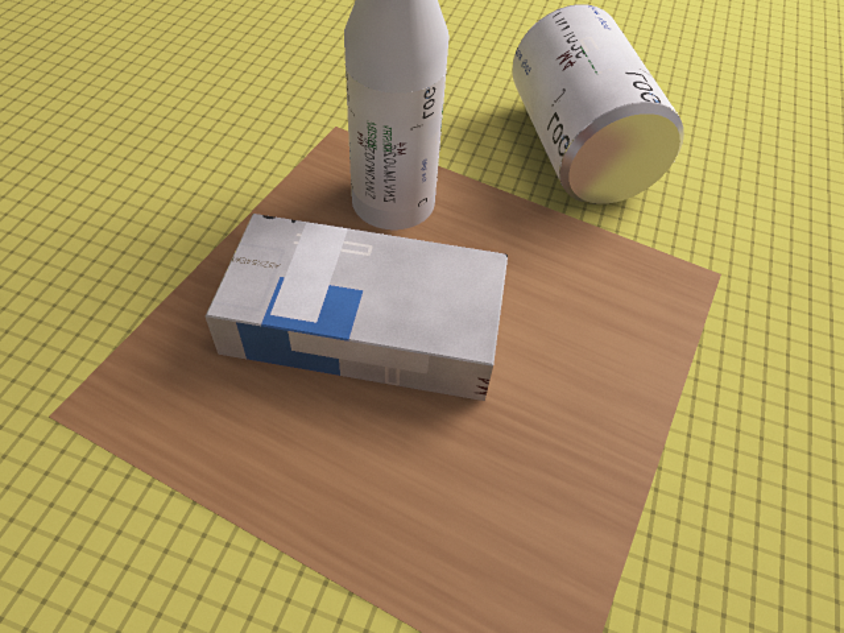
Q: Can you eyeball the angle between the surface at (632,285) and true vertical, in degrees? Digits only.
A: 90
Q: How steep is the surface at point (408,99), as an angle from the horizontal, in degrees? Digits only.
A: 90
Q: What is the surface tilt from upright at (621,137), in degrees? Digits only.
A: 0
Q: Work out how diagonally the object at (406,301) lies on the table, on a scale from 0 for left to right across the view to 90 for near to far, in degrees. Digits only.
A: 10
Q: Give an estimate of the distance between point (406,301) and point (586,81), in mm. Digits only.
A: 171
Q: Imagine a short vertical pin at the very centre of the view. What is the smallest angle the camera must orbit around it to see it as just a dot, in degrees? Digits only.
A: 37
